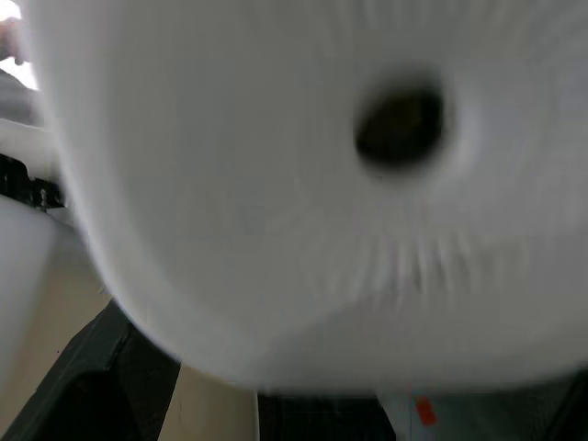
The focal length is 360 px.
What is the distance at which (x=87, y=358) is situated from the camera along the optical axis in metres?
0.059

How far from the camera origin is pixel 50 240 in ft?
0.779

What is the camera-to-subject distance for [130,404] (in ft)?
0.206

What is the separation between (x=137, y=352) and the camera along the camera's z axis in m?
0.064
